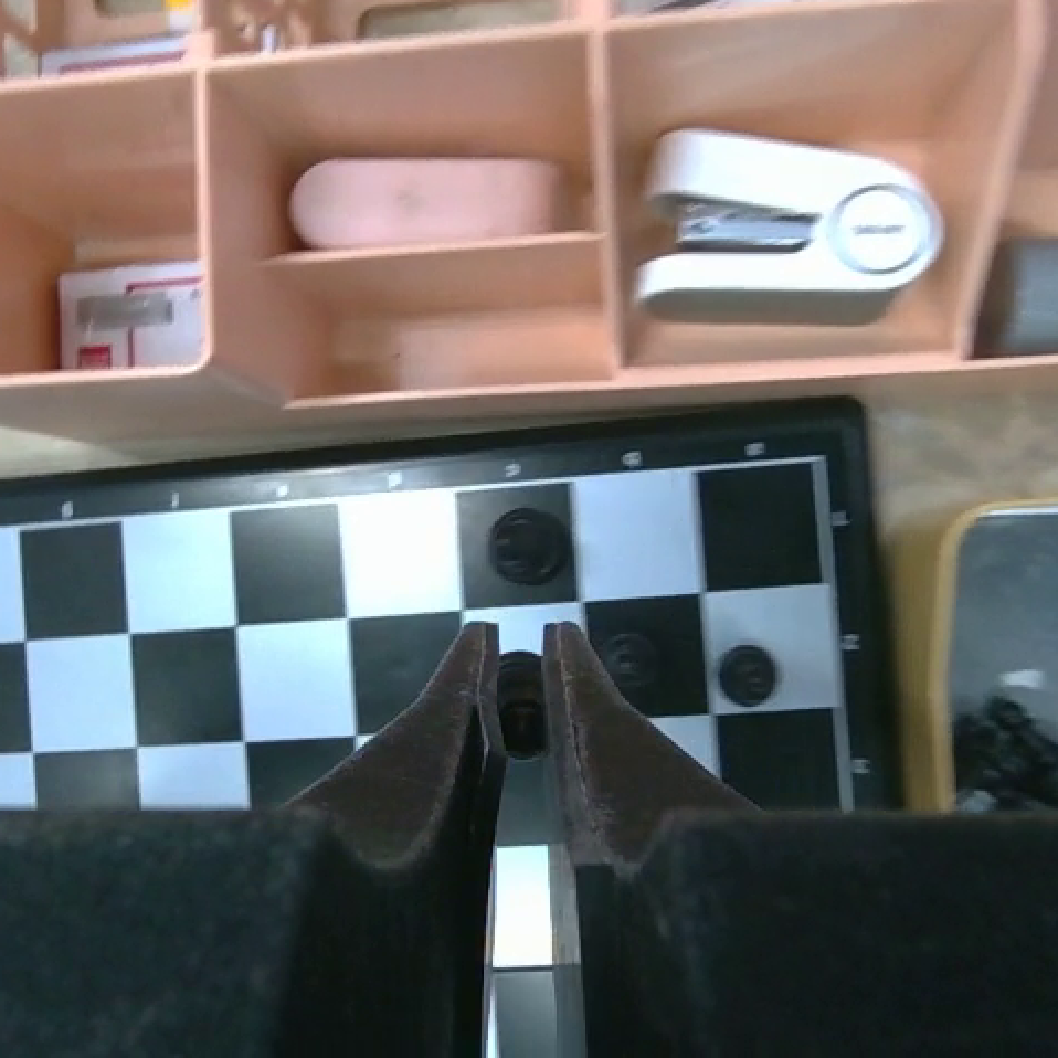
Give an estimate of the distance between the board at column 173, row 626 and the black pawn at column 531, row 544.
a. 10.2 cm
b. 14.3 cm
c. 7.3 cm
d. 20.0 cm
a
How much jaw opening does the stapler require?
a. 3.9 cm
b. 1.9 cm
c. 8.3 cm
a
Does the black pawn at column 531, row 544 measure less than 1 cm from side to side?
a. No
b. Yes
a
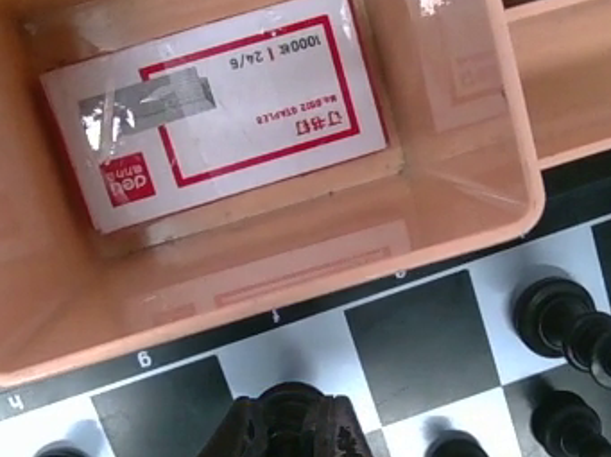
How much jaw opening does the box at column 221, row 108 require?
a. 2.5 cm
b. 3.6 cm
b
